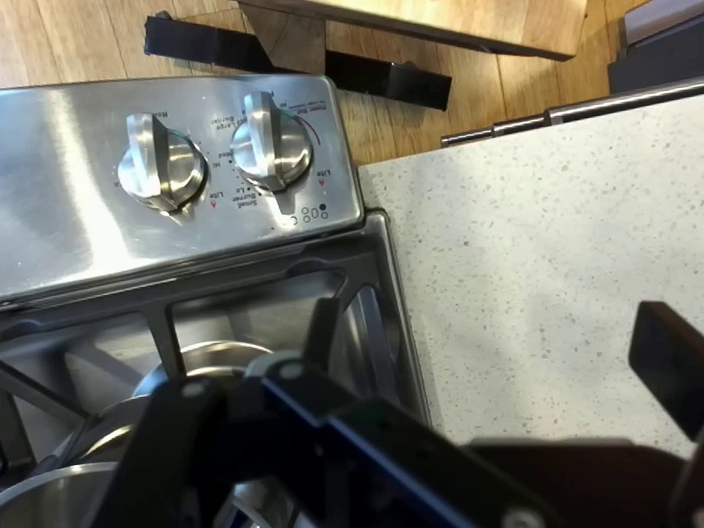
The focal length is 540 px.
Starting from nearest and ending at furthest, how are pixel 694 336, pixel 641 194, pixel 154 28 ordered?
1. pixel 694 336
2. pixel 641 194
3. pixel 154 28

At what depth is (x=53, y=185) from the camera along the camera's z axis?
1.193 feet

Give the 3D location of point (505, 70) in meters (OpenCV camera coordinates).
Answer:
(0.356, -0.450, 1.230)

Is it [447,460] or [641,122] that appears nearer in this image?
[447,460]

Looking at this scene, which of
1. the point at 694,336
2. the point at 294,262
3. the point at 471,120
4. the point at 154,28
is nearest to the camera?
the point at 694,336

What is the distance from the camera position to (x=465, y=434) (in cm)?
40.3

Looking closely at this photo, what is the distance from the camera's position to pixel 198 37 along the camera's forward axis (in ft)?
3.71

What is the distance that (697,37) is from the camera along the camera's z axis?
0.98m

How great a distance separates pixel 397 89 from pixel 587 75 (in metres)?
0.47

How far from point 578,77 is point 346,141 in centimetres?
109.6

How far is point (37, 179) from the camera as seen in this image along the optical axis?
1.198ft

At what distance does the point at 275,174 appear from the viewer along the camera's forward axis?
326 millimetres

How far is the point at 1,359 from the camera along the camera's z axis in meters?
0.38

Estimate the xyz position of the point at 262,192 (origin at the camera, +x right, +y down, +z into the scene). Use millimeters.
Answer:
(-57, -46, 348)

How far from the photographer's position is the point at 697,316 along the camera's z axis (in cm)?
39.9

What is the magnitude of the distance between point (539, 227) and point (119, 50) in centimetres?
107.7

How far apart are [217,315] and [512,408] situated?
0.748 feet

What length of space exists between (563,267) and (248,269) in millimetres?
224

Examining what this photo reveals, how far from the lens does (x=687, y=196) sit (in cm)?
38.3

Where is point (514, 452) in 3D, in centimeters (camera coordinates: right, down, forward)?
(2.9, 3.4, 9.4)

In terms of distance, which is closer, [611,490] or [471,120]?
[611,490]

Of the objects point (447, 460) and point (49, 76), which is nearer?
point (447, 460)

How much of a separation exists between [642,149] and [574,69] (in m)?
0.99
